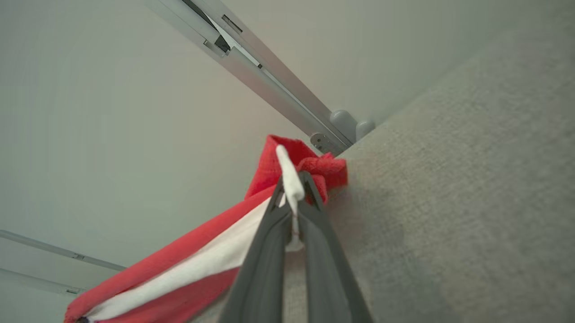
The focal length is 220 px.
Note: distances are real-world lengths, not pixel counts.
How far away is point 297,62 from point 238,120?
140 millimetres

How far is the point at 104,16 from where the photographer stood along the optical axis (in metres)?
0.28

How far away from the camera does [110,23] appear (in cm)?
28.3

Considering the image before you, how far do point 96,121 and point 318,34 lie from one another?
406mm

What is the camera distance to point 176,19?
28.2 centimetres

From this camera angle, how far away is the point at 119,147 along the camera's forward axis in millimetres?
423

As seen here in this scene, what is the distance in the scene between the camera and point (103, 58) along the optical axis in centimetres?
31.2

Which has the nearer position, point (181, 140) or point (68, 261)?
point (181, 140)

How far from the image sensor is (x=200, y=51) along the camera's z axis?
0.31m

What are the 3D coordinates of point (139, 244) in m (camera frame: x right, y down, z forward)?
(-0.447, 0.253, 0.658)

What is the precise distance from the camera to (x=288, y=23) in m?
0.29

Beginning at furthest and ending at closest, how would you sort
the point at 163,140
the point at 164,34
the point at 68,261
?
the point at 68,261 > the point at 163,140 > the point at 164,34

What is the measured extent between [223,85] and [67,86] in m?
0.26

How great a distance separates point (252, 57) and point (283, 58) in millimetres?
46

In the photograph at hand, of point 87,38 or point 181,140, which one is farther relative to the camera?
point 181,140

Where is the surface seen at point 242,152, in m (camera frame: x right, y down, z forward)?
(-0.088, -0.017, 0.441)

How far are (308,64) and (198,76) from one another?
169 mm

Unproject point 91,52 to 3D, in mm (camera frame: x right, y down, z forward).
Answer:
(-282, -158, 306)

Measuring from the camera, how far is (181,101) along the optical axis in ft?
1.18

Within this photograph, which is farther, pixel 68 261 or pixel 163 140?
pixel 68 261

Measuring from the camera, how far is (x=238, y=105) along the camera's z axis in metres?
0.38

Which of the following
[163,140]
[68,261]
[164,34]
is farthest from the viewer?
[68,261]

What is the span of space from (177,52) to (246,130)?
16.1 centimetres
